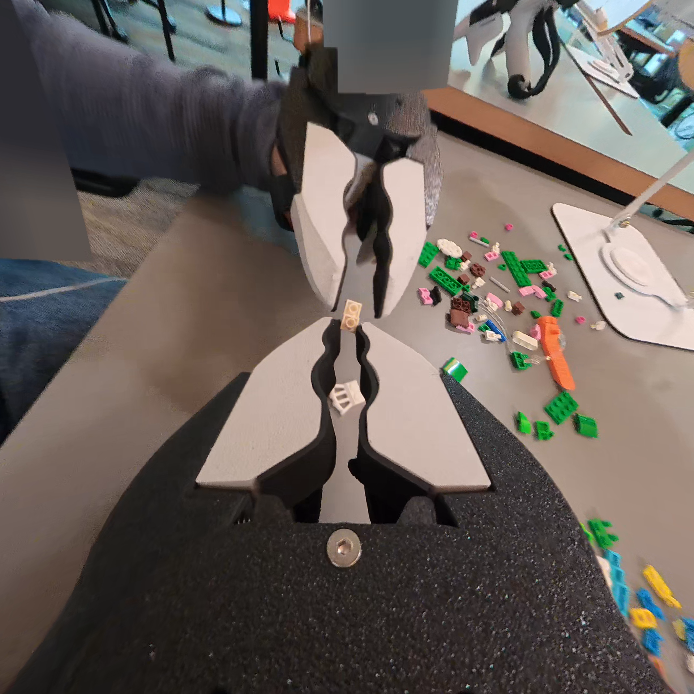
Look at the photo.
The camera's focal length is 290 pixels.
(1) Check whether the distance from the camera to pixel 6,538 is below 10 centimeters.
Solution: no
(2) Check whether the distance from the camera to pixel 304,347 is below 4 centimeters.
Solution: no
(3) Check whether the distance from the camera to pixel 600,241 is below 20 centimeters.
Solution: no
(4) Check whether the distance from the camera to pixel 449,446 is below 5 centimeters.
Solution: no
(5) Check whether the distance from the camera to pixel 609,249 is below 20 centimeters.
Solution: no
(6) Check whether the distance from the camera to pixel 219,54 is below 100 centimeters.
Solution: no
